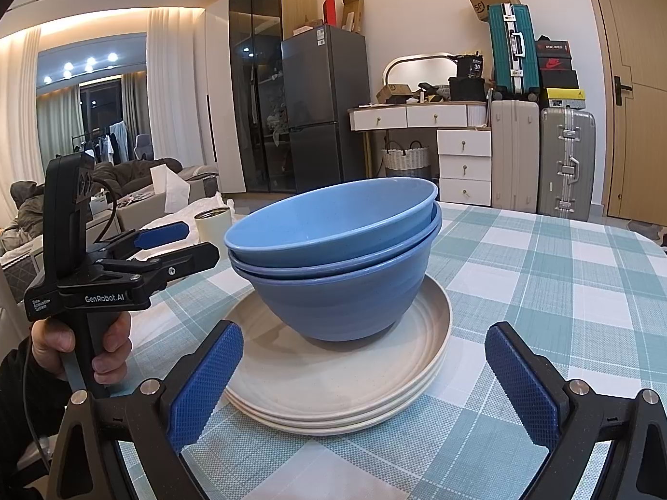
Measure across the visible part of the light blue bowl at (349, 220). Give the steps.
True size: about 14.3 cm
Edge pixels: (231, 249), (434, 199)
Apparent size = sqrt((434 - 231)^2 + (249 - 199)^2) = 209 px
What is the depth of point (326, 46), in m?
2.079
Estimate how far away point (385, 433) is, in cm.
18.8
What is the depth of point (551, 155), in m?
1.596
